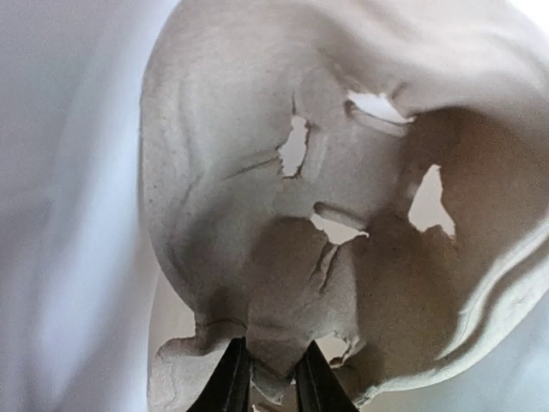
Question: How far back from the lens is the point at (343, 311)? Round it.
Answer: Close to 8 centimeters.

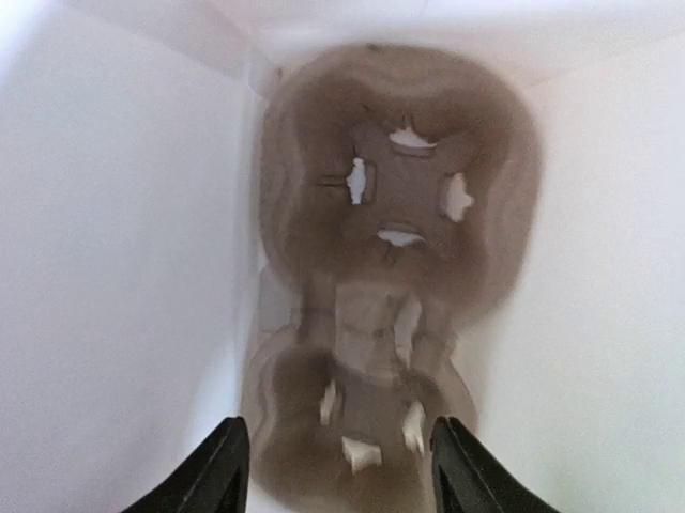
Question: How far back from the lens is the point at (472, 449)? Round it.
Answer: Close to 7 centimeters.

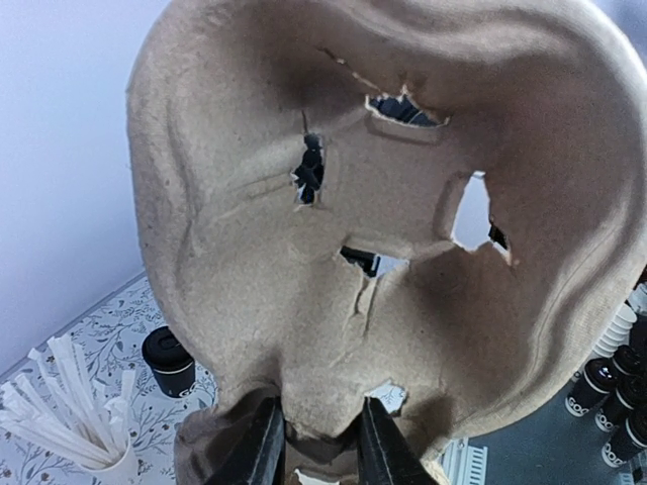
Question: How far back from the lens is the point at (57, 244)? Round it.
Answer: Close to 55 centimeters.

